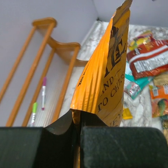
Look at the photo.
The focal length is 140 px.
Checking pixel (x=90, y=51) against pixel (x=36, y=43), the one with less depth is pixel (x=36, y=43).
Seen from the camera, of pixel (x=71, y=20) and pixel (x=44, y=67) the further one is pixel (x=71, y=20).
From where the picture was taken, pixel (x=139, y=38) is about 0.638 metres away.
